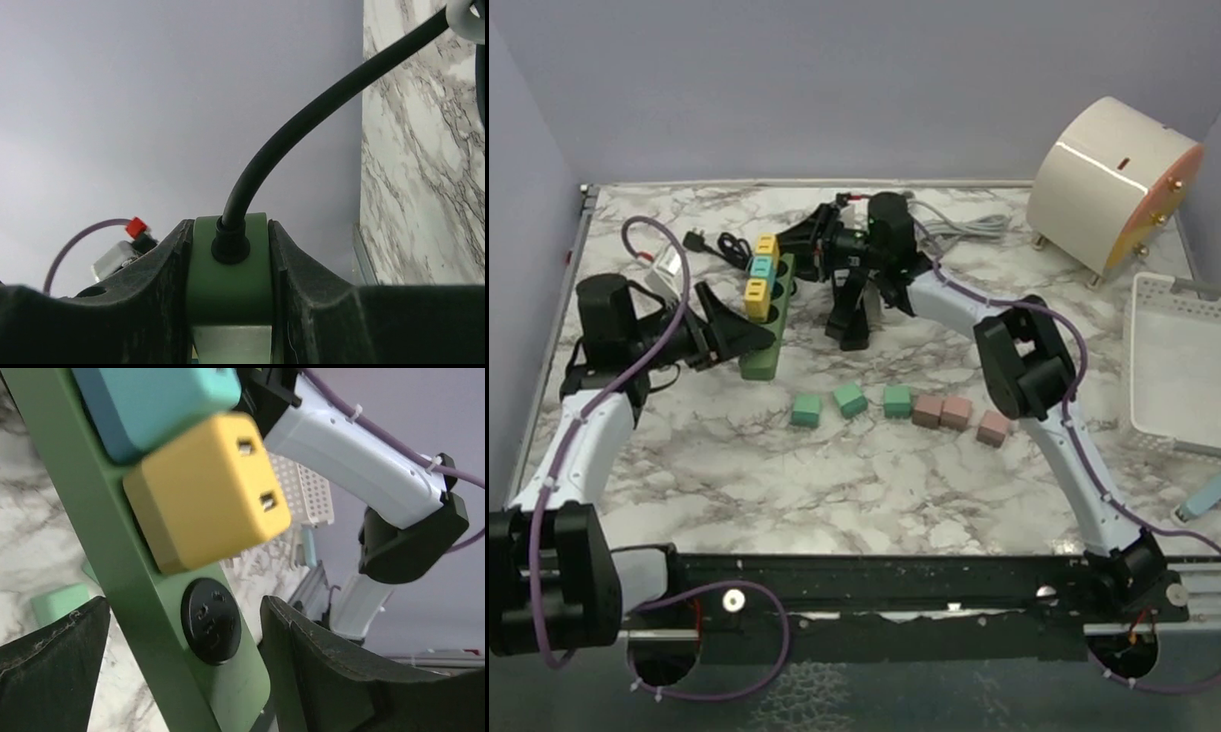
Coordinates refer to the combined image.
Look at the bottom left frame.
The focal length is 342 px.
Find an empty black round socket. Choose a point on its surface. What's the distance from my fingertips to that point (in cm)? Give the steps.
Where the fingertips would meet: at (186, 604), depth ≈ 14.9 cm
Empty black round socket: at (210, 610), depth ≈ 13.5 cm
Ahead = object depth − fingertip depth = 13.5 − 14.9 = -1.4 cm
Right of the fingertips ≈ 1.0 cm
Down from the fingertips ≈ 0.1 cm
Total distance = √(ahead² + right² + down²) = √((-1.4)² + 1.0² + 0.1²) = 1.7 cm
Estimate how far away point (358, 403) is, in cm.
74.8
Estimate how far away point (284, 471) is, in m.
0.648
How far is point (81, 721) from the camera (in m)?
0.110
